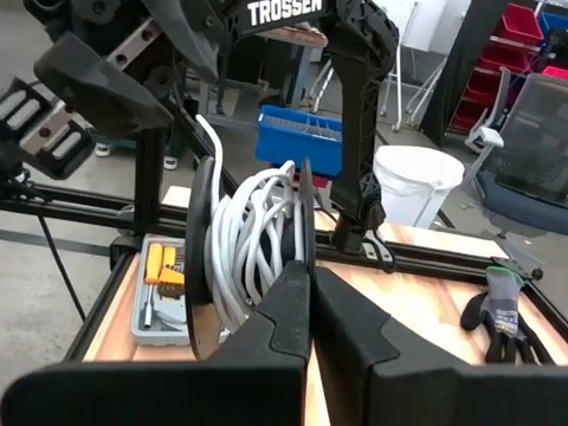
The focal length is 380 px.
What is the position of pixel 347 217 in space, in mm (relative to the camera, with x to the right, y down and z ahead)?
(110, 7, 676)

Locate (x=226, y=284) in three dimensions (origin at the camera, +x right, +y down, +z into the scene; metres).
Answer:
(-0.016, 0.020, 0.107)

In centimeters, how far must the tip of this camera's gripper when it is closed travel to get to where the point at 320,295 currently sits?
2.2

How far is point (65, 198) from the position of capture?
66.1cm

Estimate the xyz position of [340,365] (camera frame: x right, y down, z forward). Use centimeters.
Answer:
(1.1, 3.0, 7.5)

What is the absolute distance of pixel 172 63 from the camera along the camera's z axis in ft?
0.782

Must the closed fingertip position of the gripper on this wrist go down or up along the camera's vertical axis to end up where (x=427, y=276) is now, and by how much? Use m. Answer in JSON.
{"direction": "down", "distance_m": 0.099}

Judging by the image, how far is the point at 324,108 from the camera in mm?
4105

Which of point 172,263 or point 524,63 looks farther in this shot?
point 524,63

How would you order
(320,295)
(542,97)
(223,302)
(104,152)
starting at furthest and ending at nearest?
(104,152) > (542,97) > (223,302) > (320,295)

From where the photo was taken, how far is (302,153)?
79.39 inches

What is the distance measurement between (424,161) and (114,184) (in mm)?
1678

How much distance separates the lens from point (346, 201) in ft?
2.144

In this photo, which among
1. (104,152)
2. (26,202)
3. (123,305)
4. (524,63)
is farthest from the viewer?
(524,63)

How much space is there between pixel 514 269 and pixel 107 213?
2.485 feet

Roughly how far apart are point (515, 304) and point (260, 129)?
1.555m

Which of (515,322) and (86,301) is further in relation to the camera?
(86,301)

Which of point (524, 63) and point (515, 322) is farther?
point (524, 63)

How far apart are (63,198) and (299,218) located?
67.6cm

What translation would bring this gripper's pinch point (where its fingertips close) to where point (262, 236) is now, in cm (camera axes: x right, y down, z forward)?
(-1.4, -1.2, 0.2)

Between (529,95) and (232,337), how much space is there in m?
2.453

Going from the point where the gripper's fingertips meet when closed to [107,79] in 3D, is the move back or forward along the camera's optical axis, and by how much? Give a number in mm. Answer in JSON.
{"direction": "forward", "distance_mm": 79}

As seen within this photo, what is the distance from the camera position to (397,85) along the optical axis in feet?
15.333

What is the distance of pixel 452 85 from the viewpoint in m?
4.123

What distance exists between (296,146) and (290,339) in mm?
1973

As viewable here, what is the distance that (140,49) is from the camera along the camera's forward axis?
222 mm

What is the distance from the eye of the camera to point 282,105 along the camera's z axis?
2.930 metres
